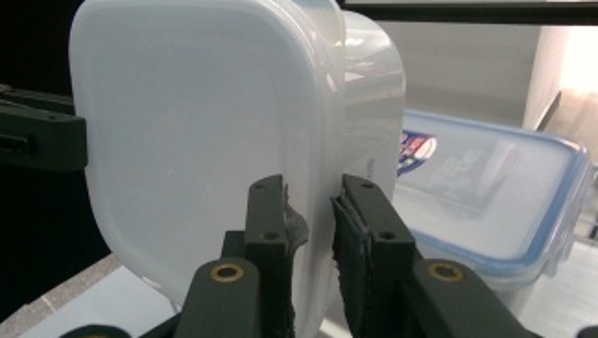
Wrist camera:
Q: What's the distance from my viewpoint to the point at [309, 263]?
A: The camera is 4 inches from the point at [309, 263].
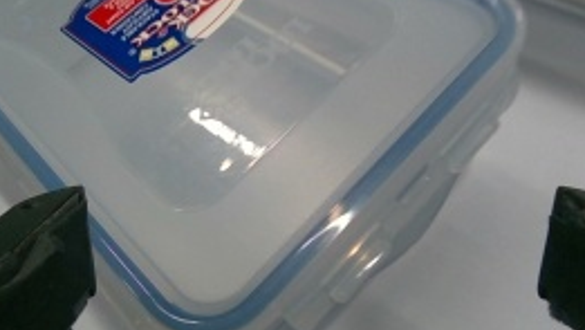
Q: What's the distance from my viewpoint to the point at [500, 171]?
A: The camera is 7 inches from the point at [500, 171].
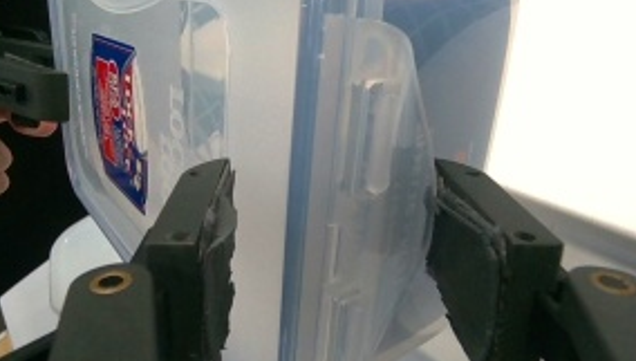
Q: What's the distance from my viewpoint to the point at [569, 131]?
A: The camera is 17 inches from the point at [569, 131].
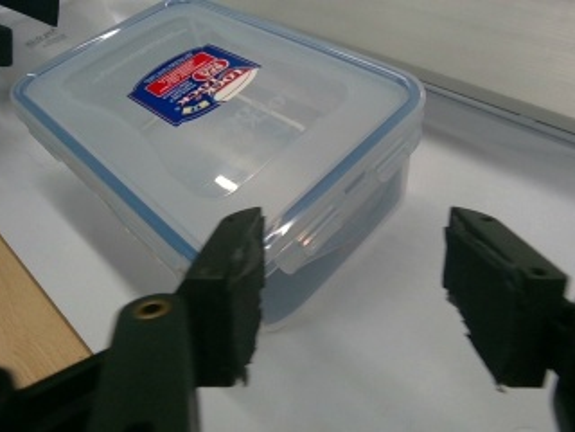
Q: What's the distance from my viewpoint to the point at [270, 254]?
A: The camera is 5 inches from the point at [270, 254].
